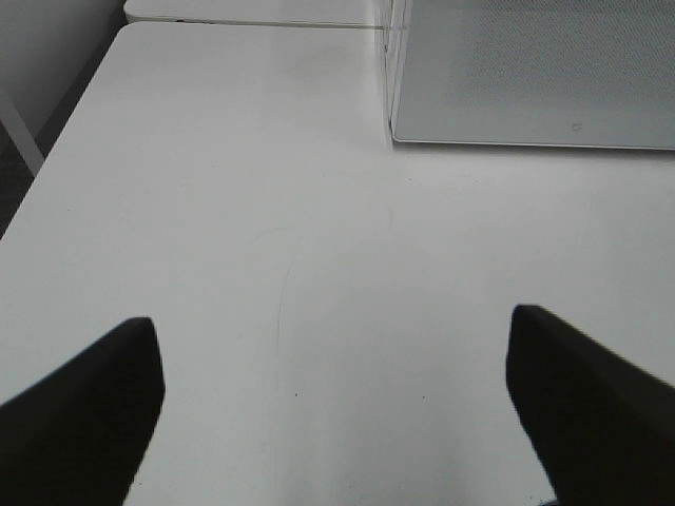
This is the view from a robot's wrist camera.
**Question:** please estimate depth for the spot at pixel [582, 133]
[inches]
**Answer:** It's 20.7 in away.

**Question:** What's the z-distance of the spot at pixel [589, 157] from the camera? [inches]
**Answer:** Somewhere near 21.4 in.

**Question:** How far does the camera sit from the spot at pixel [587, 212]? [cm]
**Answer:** 49.4 cm.

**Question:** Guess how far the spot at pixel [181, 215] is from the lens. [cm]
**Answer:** The camera is 48.5 cm from the spot at pixel [181, 215].

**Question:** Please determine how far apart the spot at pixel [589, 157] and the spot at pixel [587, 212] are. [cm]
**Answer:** About 8.1 cm, straight-line.

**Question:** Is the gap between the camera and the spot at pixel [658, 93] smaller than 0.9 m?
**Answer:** yes

